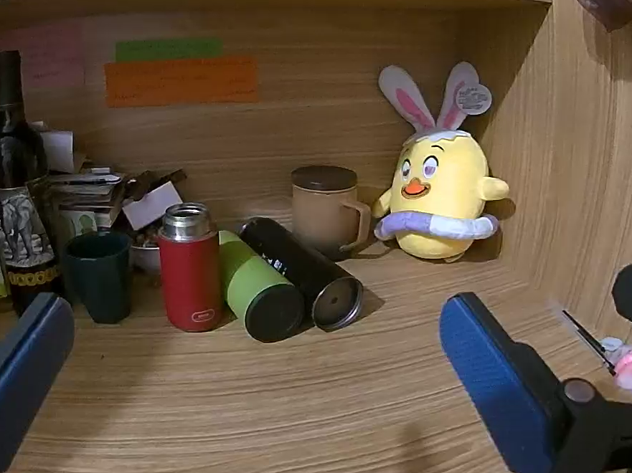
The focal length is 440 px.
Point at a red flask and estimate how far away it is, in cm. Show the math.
Position in the image: (190, 268)
Endpoints: (185, 202), (194, 332)
Size in the image = √((194 − 185)² + (332 − 202)²) = 130 px
Real size ≈ 13.6 cm
Distance = focal length × real size / size in the image = 440 × 13.6 / 130 = 46.0 cm
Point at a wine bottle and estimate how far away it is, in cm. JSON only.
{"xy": [16, 182], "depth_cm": 39.6}
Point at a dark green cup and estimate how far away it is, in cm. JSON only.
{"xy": [100, 276], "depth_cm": 42.2}
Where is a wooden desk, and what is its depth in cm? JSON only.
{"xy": [229, 433], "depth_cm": 30.1}
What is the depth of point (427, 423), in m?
0.294
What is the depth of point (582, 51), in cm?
37.5
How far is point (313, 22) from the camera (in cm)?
59.5
